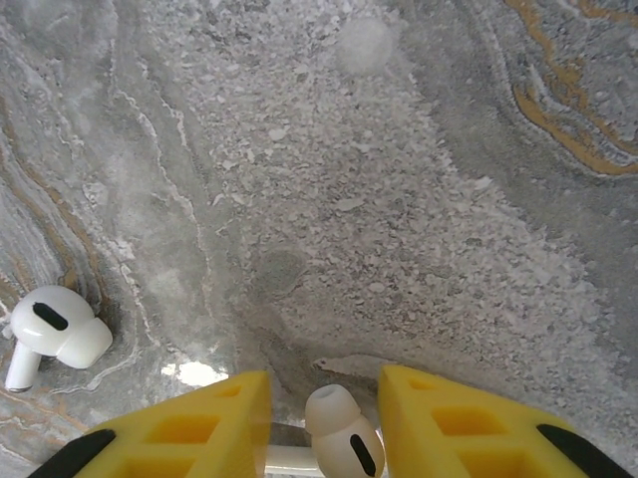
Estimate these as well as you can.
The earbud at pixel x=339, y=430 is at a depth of 8.7 centimetres.
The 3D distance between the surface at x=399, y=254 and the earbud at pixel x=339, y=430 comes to 4.2 centimetres.
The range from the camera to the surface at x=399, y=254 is 9.0 centimetres.
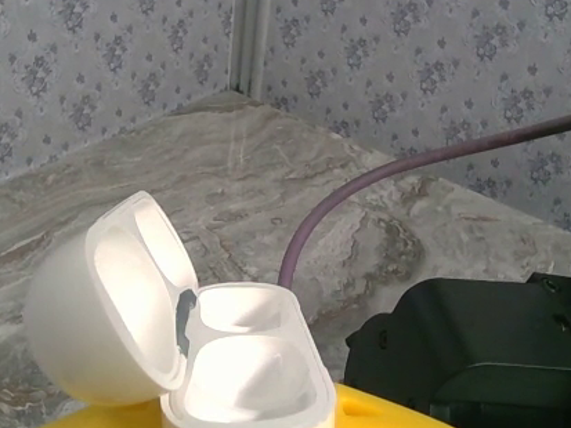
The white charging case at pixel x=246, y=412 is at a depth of 6.6 centimetres.
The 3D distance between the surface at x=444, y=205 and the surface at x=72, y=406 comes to 47.6 centimetres.
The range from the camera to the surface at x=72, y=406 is 38.4 centimetres.
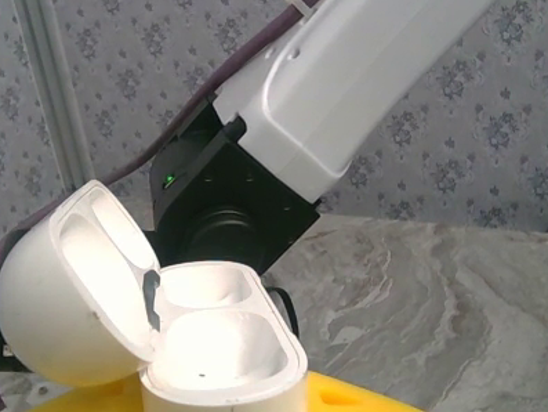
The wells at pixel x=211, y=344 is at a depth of 7.1 centimetres.
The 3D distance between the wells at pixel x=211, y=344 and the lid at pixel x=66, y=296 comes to 2.2 centimetres.
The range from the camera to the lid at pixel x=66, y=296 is 5.7 centimetres.
